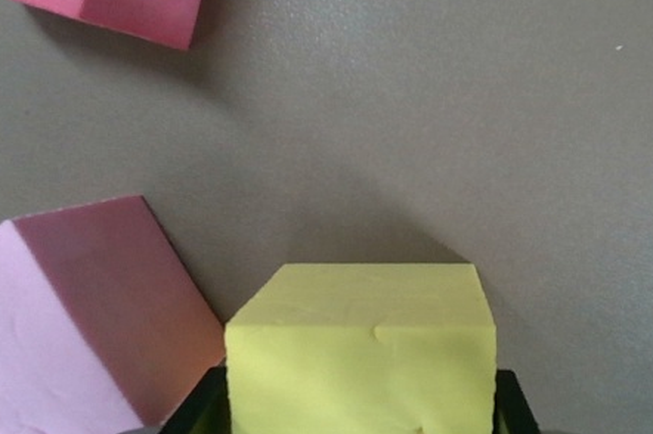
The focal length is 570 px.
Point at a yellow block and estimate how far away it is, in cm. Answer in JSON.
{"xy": [359, 390], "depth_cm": 13.0}
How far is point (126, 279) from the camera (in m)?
0.160
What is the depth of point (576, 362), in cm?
19.0
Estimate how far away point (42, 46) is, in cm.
18.7
